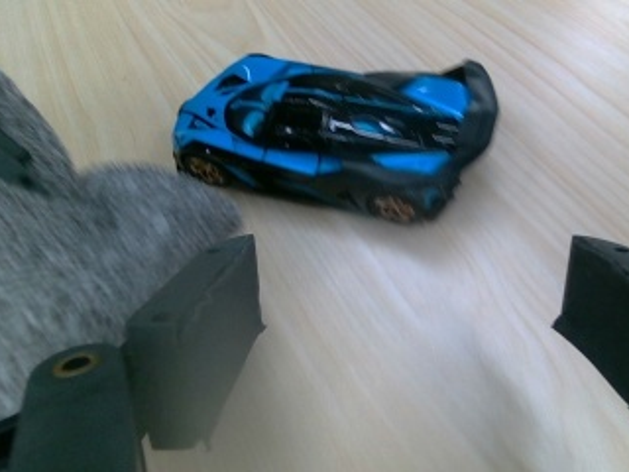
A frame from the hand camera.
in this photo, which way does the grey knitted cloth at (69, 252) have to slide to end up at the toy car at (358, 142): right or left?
right
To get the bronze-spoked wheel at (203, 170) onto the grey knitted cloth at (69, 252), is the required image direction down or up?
down
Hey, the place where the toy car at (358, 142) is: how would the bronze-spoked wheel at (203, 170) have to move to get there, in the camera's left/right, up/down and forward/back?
right by 7.2 cm; up by 0.7 cm; back by 2.7 cm
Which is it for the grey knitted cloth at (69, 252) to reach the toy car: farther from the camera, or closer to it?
farther
